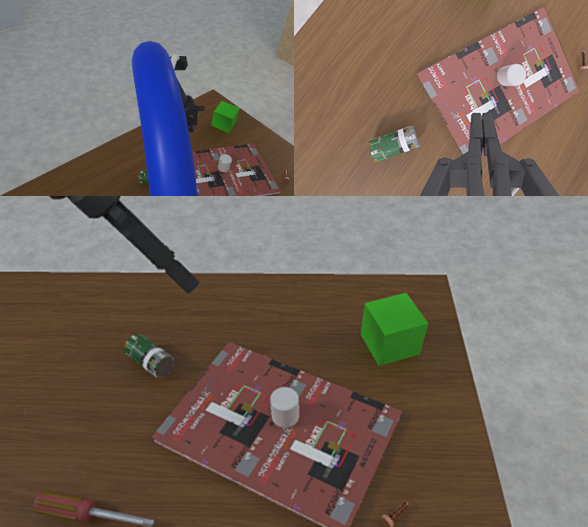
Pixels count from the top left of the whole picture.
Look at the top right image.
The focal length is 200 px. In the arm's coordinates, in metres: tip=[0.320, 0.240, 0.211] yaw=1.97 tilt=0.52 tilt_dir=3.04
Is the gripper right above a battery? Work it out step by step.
Battery: at (393, 143)
Going straight down, the gripper lands at: (448, 104)
Error right in the image ≈ -0.078 m
Error up in the image ≈ -0.051 m
Image right, in the arm's axes = (cos(yaw), sin(yaw)) = (cos(1.97), sin(1.97)) = (-0.389, 0.921)
Image up, in the arm's axes = (-sin(yaw), cos(yaw)) = (-0.921, -0.389)
Move = error right * image right + error up * image up = -0.078 * (-0.389, 0.921) + (-0.051) * (-0.921, -0.389) = (0.077, -0.052) m
New position = tip + move = (0.320, 0.240) + (0.077, -0.052) = (0.397, 0.188) m
Distance to move = sqrt(0.077^2 + (-0.052)^2) = 0.093 m
Lined up (within 0.02 m)? 0.093 >= 0.02, so no
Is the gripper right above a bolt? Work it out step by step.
Bolt: at (583, 61)
Going straight down, the gripper lands at: (448, 104)
Error right in the image ≈ 0.257 m
Error up in the image ≈ 0.077 m
Image right, in the arm's axes = (cos(yaw), sin(yaw)) = (cos(1.97), sin(1.97)) = (-0.389, 0.921)
Image up, in the arm's axes = (-sin(yaw), cos(yaw)) = (-0.921, -0.389)
Move = error right * image right + error up * image up = 0.257 * (-0.389, 0.921) + 0.077 * (-0.921, -0.389) = (-0.171, 0.207) m
New position = tip + move = (0.320, 0.240) + (-0.171, 0.207) = (0.149, 0.447) m
Distance to move = sqrt((-0.171)^2 + 0.207^2) = 0.268 m
Lined up (within 0.02 m)? 0.268 >= 0.02, so no
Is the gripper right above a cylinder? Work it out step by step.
Cylinder: at (512, 75)
Going straight down, the gripper lands at: (448, 104)
Error right in the image ≈ 0.087 m
Error up in the image ≈ 0.045 m
Image right, in the arm's axes = (cos(yaw), sin(yaw)) = (cos(1.97), sin(1.97)) = (-0.389, 0.921)
Image up, in the arm's axes = (-sin(yaw), cos(yaw)) = (-0.921, -0.389)
Move = error right * image right + error up * image up = 0.087 * (-0.389, 0.921) + 0.045 * (-0.921, -0.389) = (-0.075, 0.063) m
New position = tip + move = (0.320, 0.240) + (-0.075, 0.063) = (0.245, 0.303) m
Distance to move = sqrt((-0.075)^2 + 0.063^2) = 0.098 m
Lined up (within 0.02 m)? 0.098 >= 0.02, so no
